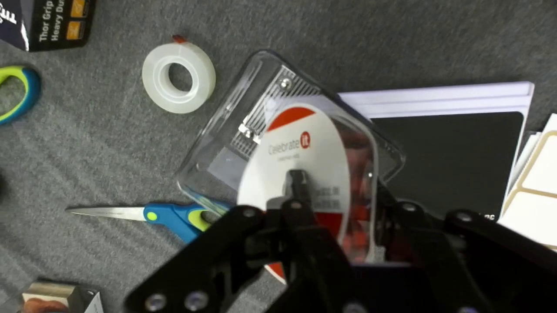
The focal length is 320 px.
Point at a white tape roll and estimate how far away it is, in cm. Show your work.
Location: (179, 101)
Edge pixels: (153, 101), (203, 51)
Apparent span = √((203 - 153)² + (101 - 51)²) = 71 px
True span ≈ 5.7 cm
Distance = focal length × true span / apparent span = 320 × 5.7 / 71 = 25.7 cm
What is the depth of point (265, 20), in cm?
24.9
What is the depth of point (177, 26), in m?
0.256
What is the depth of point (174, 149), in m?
0.302
